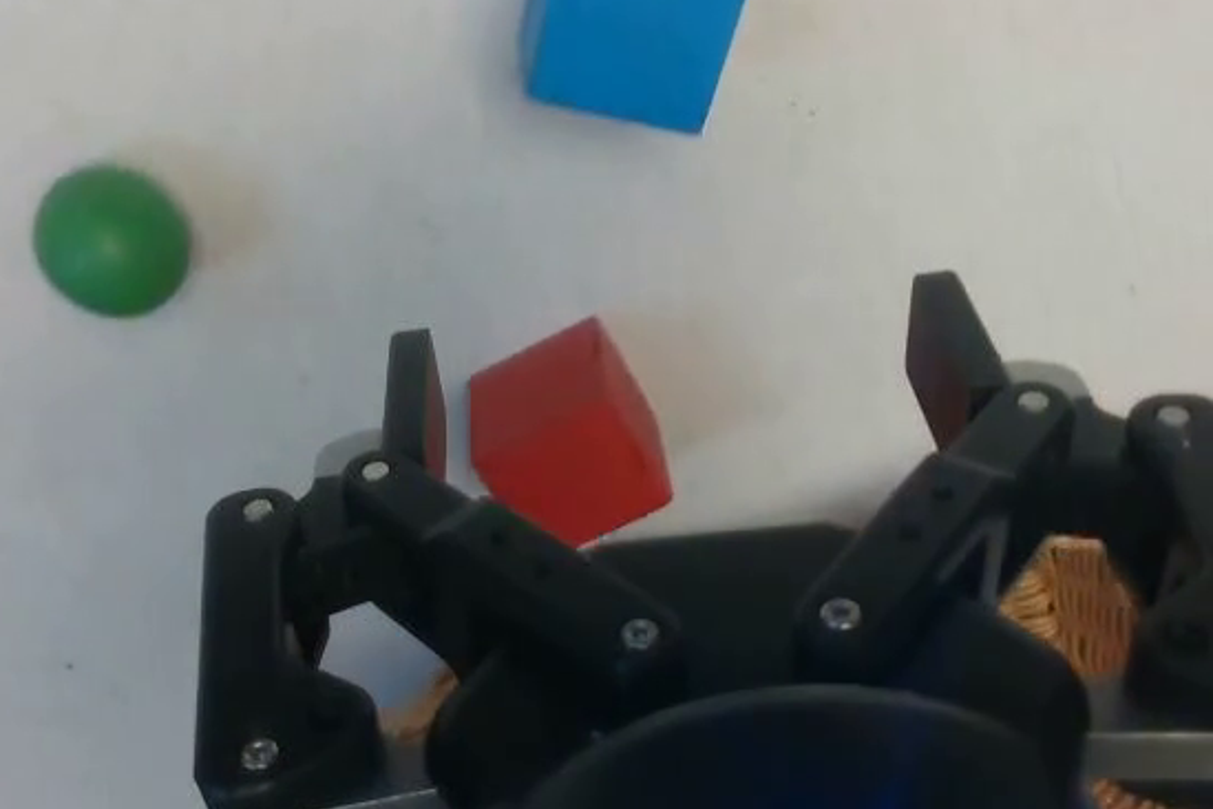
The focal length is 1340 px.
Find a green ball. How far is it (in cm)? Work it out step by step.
Pixel: (111, 235)
Endpoints: (91, 308), (135, 173)
Span in pixels = sqrt((135 - 91)^2 + (308 - 173)^2) = 142 px
True span ≈ 4.1 cm
Depth = focal length * true span / span in pixels = 1340 * 4.1 / 142 = 38.7 cm
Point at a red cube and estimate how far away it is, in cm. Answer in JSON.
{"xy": [566, 445], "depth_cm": 41.5}
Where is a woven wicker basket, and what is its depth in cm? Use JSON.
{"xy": [1072, 604], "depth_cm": 50.2}
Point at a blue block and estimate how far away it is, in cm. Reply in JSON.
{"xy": [621, 40], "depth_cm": 33.4}
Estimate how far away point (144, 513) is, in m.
0.49
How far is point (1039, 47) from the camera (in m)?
0.39
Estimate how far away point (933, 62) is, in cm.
39.5
